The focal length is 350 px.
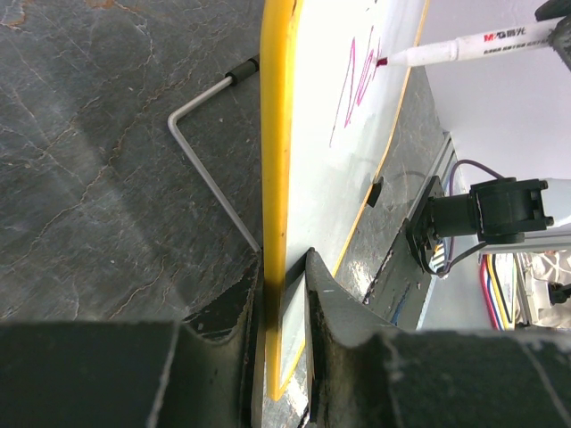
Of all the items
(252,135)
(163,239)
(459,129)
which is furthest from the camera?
(459,129)

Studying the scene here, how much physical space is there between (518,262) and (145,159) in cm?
140.4

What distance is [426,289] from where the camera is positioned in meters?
0.505

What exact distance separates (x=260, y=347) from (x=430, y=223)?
0.473m

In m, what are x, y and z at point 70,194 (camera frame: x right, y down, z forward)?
(-0.100, -0.009, 0.157)

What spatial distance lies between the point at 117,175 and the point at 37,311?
0.231 ft

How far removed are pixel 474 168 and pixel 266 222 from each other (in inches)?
32.00

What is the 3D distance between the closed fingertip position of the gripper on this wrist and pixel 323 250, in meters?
0.032

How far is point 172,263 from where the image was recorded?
193mm

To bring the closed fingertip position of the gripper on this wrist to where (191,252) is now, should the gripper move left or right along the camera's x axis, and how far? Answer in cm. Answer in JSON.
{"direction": "left", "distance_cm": 5.6}

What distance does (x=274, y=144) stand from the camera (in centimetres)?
7.8

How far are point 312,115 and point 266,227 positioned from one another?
0.106ft

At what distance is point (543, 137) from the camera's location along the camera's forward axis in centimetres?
68.1

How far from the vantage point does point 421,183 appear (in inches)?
22.24

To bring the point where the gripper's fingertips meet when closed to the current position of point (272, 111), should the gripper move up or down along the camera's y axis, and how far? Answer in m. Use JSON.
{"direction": "up", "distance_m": 0.041}

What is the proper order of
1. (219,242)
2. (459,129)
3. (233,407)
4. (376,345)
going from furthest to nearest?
(459,129), (219,242), (233,407), (376,345)

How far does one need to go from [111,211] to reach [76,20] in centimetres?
9.5

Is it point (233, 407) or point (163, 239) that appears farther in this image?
point (163, 239)

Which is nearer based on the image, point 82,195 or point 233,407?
point 233,407

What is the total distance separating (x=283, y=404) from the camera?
0.810 ft

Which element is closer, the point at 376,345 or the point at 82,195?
the point at 376,345

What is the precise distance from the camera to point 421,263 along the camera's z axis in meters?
0.489

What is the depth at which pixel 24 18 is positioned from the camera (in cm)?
15.2

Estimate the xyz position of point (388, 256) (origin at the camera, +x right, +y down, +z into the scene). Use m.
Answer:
(0.118, 0.050, 0.422)

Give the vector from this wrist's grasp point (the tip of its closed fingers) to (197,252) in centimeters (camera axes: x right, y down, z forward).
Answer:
(-5.3, 0.3, 5.8)

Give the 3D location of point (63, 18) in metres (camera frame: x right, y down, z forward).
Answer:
(-0.108, -0.094, 0.165)

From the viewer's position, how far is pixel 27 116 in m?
0.148
